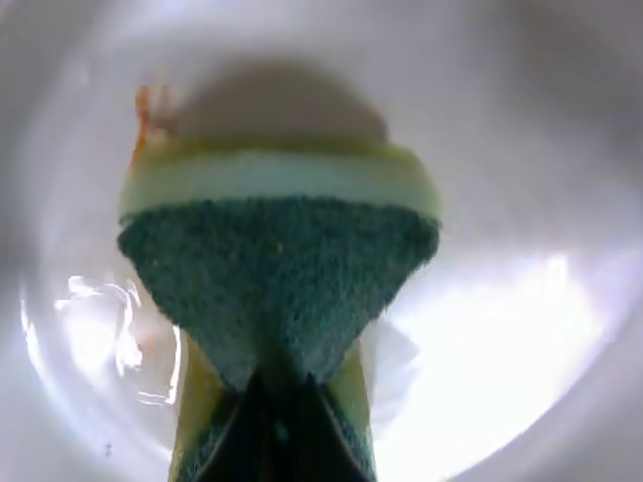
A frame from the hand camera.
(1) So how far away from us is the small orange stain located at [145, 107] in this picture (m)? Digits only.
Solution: 0.086
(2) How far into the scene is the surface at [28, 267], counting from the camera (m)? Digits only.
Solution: 0.094
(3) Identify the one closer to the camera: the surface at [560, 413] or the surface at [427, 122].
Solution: surface at [427, 122]
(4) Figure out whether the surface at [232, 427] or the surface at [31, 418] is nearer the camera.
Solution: surface at [232, 427]
